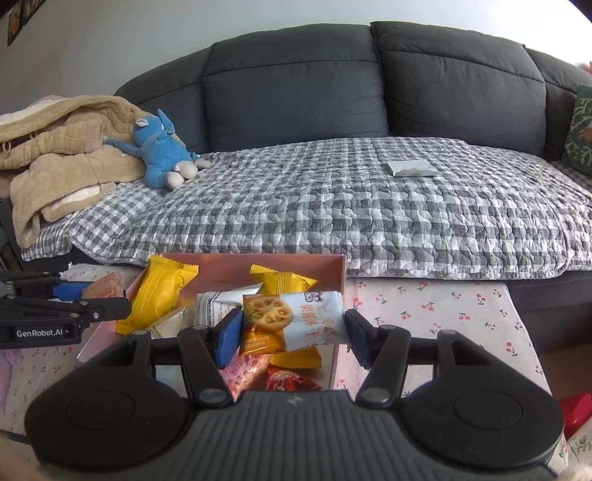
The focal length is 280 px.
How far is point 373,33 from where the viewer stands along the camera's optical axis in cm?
69.2

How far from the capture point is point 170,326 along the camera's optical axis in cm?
24.8

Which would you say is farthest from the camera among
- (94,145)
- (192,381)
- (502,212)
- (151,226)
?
(94,145)

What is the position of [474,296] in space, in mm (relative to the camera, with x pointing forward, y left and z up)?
(274, -215, -54)

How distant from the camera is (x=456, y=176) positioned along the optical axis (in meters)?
0.383

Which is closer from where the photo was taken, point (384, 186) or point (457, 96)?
point (384, 186)

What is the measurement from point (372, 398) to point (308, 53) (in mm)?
911

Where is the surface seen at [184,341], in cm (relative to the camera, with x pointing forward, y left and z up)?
(8.3, 3.6, -3.0)

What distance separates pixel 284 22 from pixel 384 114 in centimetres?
56.4

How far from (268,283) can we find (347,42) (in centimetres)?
82.6

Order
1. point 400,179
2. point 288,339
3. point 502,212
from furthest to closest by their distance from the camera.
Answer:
point 400,179
point 502,212
point 288,339

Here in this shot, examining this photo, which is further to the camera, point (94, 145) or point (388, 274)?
point (94, 145)

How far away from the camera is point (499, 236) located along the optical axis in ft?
0.929

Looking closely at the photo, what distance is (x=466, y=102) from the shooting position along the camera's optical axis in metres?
0.590

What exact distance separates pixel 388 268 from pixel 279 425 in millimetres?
281

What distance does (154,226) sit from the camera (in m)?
0.436

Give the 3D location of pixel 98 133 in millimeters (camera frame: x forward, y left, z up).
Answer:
(670, 636, 387)

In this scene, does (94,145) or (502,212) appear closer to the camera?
(502,212)

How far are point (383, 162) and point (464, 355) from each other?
19.04 inches

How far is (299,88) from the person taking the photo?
0.708 metres

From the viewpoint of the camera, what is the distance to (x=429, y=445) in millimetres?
38

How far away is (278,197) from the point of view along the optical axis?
0.405 metres

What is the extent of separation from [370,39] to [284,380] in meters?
0.968
